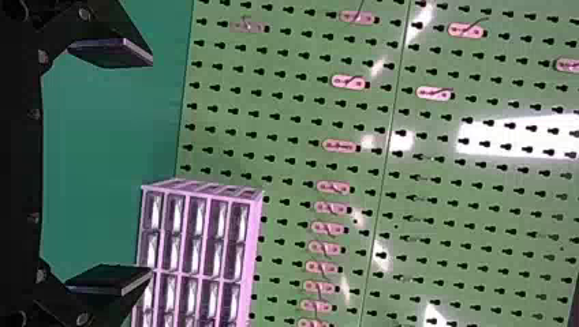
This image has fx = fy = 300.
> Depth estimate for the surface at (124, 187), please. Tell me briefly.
The camera sees the surface at (124, 187) at a depth of 50.4cm.
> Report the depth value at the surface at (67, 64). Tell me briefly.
The surface at (67, 64) sits 34.9cm from the camera.
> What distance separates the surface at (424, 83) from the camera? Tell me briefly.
Along the camera's viewing axis, the surface at (424, 83) is 67.7cm out.
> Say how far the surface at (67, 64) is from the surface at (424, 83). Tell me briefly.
The distance from the surface at (67, 64) to the surface at (424, 83) is 66.7cm.
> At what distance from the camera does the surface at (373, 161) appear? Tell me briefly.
The distance from the camera to the surface at (373, 161) is 69.4cm.
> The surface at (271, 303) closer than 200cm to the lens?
Yes.
